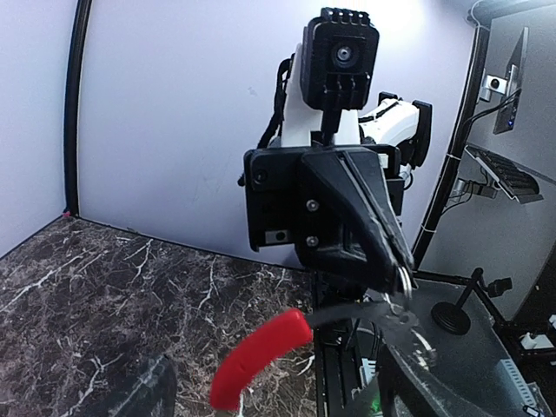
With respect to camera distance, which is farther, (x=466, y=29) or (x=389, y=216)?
(x=466, y=29)

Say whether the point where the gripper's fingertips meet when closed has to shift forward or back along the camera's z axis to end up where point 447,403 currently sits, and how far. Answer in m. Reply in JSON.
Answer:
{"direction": "back", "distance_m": 0.038}

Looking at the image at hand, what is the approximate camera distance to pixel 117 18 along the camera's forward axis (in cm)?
58.5

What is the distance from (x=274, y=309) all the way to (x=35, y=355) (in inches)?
17.76

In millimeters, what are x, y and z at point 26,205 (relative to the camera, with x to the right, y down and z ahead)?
(-618, -11, 577)

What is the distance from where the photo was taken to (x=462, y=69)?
56.5 cm

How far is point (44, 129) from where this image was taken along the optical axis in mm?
592

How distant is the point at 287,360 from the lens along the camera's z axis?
0.455 meters

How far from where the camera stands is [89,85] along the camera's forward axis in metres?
0.656

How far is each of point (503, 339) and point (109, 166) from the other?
114.2cm

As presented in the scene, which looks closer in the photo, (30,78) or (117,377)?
(117,377)

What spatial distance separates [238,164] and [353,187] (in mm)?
594

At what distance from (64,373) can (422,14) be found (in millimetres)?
979

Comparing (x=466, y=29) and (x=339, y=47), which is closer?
(x=339, y=47)

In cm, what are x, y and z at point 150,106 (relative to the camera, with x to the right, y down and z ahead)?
(-29.9, -25.6, 67.0)

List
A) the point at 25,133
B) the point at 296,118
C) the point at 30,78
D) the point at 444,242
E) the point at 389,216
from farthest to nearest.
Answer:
the point at 444,242, the point at 25,133, the point at 30,78, the point at 296,118, the point at 389,216

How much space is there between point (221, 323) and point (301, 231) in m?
0.407

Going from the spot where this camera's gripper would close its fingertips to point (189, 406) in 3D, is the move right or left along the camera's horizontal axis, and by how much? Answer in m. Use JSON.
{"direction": "left", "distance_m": 0.115}

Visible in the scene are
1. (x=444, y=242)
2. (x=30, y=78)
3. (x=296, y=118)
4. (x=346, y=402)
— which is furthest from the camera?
(x=444, y=242)

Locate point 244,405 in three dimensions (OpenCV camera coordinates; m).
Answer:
(-0.038, 0.277, 0.360)

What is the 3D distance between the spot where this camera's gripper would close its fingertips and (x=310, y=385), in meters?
0.395

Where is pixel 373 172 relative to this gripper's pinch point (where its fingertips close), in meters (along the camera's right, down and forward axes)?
(0.049, -0.073, 0.049)

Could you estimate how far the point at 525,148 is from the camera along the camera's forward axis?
30.61 inches

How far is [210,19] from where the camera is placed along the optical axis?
58.2 cm

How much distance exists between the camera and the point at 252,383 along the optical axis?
399 mm

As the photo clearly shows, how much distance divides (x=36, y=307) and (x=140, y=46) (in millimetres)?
626

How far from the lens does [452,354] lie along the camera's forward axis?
49.5 centimetres
